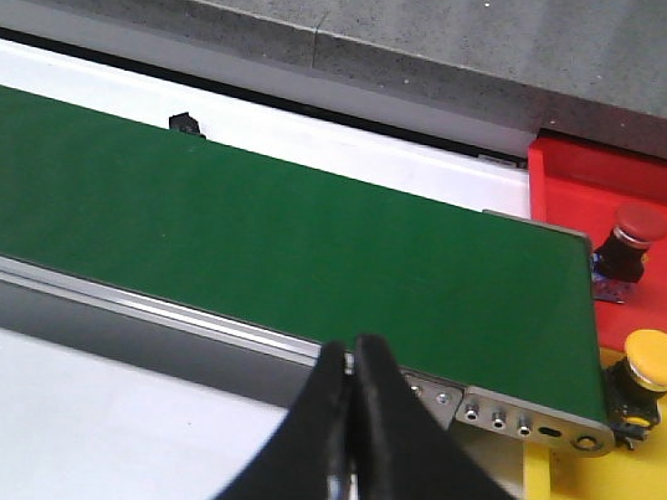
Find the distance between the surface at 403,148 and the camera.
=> Around 597 mm
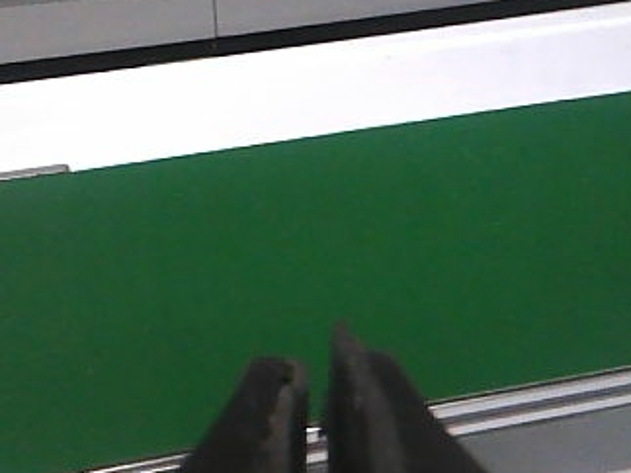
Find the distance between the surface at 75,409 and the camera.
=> Around 335 mm
